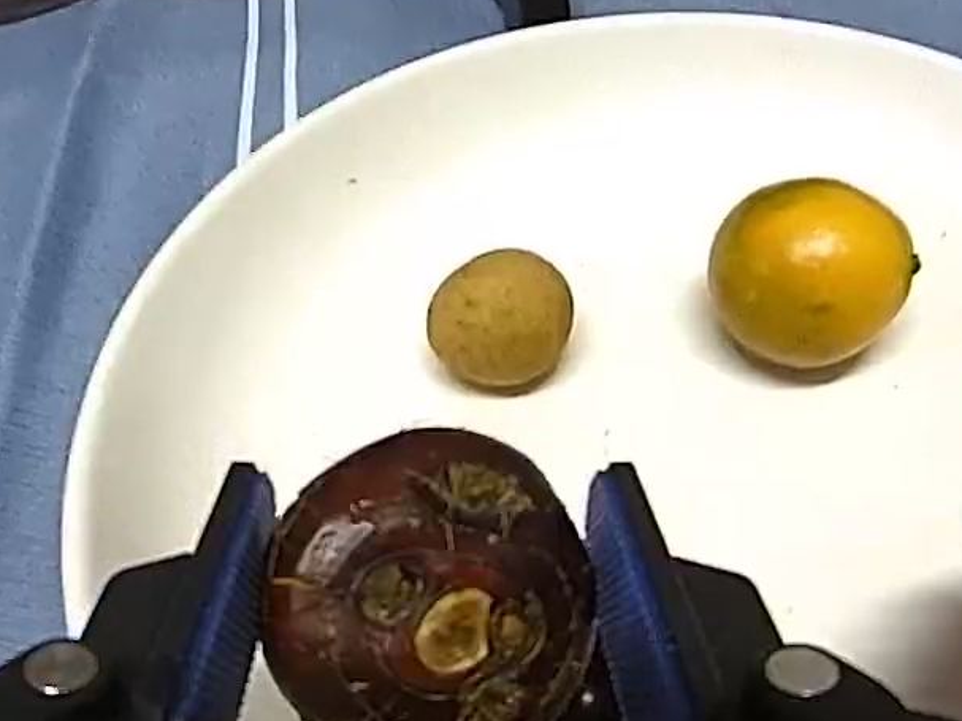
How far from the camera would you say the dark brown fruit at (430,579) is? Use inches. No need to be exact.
4 inches
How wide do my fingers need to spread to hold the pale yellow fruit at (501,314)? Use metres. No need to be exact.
0.03 metres
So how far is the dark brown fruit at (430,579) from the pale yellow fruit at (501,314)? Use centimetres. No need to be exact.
8 centimetres
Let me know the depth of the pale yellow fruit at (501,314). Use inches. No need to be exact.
7 inches
